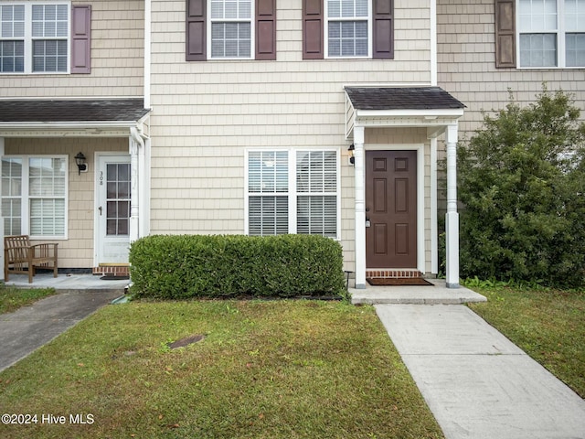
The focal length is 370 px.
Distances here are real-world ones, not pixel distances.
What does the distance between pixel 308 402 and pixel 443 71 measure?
6.75m

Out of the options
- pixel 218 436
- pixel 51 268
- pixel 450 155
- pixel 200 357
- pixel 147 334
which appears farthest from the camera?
pixel 51 268

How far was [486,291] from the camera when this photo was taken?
562 cm

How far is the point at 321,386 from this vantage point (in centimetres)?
285

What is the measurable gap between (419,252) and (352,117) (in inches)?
103

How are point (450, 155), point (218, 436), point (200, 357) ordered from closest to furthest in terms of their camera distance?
point (218, 436) < point (200, 357) < point (450, 155)

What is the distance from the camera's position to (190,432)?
7.57ft

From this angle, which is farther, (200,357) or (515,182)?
(515,182)

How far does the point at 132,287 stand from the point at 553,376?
16.7 feet

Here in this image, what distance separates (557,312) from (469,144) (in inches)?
124

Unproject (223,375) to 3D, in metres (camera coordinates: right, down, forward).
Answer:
(-0.56, 1.26, 3.01)

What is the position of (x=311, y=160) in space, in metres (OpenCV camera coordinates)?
(0.33, -1.04, 6.55)

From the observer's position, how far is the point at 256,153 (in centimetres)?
660

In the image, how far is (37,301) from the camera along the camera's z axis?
545 centimetres

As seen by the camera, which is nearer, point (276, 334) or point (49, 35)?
point (276, 334)

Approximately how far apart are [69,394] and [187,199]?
417cm

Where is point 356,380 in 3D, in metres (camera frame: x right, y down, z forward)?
(0.50, 1.27, 2.93)

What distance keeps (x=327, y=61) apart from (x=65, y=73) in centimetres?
497

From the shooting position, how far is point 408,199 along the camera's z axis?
6594 mm

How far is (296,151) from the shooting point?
21.5 feet

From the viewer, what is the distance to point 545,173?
5.77 m

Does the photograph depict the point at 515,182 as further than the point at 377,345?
Yes

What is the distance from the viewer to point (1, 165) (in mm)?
6789
